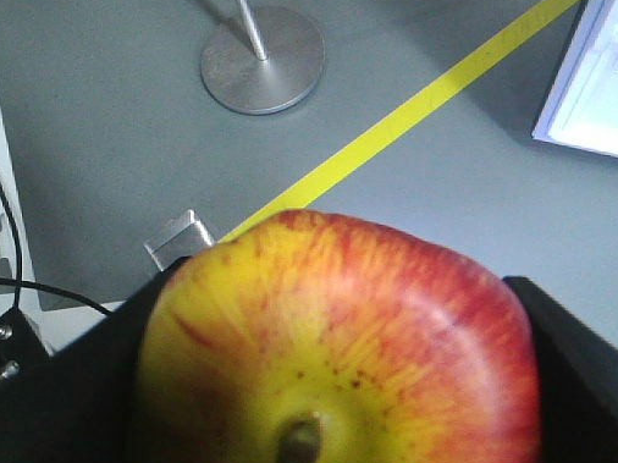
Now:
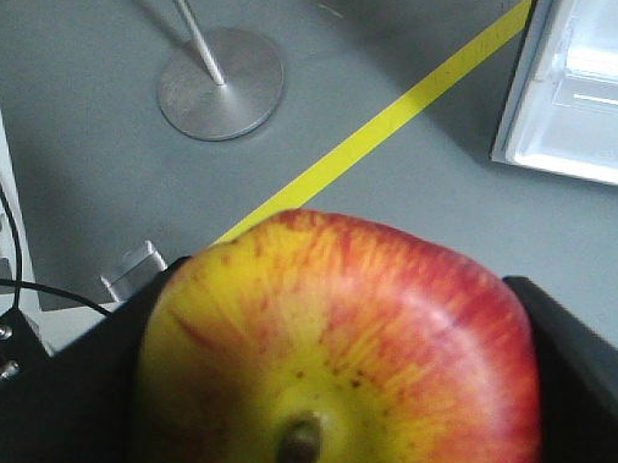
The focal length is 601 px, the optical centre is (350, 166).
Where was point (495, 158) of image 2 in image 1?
[537, 136]
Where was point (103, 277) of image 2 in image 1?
[145, 244]
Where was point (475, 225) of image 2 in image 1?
[515, 202]
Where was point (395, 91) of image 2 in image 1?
[435, 70]
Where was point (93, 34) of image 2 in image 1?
[136, 9]
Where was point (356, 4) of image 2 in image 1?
out of view
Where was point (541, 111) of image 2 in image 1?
[592, 85]
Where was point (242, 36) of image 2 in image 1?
[284, 13]
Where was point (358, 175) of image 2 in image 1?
[398, 151]
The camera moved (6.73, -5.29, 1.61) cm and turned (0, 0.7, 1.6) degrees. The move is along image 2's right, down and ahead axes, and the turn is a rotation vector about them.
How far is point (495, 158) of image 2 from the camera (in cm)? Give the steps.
Match in image 1: (537, 136)
Lens distortion: small
Corrected for the turn = (537, 136) rotated by (0, -0.7, -1.6) degrees = (528, 131)
Parallax in x = 528 − 495 = 33 px
Pixels from centre = 528 − 350 = 178 px
Depth = (focal length × move right − pixels from centre × move ahead) / parallax = (601 × 6.73 − 178 × 1.61) / 33 = (4044.73 − 286.58) / 33 = 3758.15 / 33 = 113.9 cm
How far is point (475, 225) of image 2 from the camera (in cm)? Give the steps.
Match in image 1: (515, 202)
Lens distortion: small
Corrected for the turn = (515, 202) rotated by (0, -0.7, -1.6) degrees = (508, 197)
Parallax in x = 508 − 475 = 33 px
Pixels from centre = 508 − 350 = 158 px
Depth = (focal length × move right − pixels from centre × move ahead) / parallax = (601 × 6.73 − 158 × 1.61) / 33 = (4044.73 − 254.38) / 33 = 3790.35 / 33 = 114.9 cm
